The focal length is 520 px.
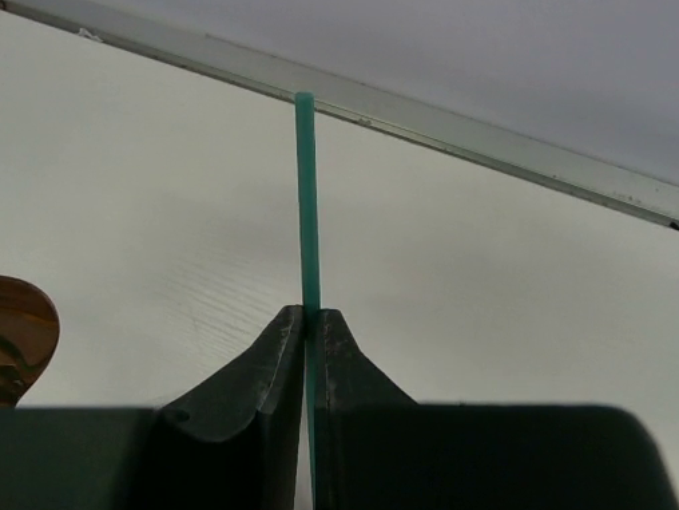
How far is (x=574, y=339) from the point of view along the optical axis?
256 millimetres

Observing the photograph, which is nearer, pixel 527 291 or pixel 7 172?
pixel 527 291

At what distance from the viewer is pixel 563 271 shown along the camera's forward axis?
0.268 meters

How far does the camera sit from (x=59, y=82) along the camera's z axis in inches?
12.40

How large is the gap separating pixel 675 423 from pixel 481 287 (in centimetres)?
10.7

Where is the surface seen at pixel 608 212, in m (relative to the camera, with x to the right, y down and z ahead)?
(0.143, -0.023, 0.278)

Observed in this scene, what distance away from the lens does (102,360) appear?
0.843 feet

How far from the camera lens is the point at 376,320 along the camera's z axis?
0.261 m

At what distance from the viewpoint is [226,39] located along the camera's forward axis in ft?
1.075

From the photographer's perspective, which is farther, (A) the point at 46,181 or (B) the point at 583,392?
(A) the point at 46,181

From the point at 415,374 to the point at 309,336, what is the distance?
0.477 feet

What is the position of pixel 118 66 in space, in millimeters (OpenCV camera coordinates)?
(-136, -116, 318)

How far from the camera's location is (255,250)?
275 millimetres

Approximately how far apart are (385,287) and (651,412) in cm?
13.8

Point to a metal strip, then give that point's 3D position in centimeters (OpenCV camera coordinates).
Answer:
(509,150), at (9.6, -5.9, 29.5)

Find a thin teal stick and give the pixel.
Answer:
(305, 198)

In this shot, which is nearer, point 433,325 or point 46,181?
point 433,325

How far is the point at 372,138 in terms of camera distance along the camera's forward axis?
297 millimetres

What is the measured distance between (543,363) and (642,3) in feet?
0.525
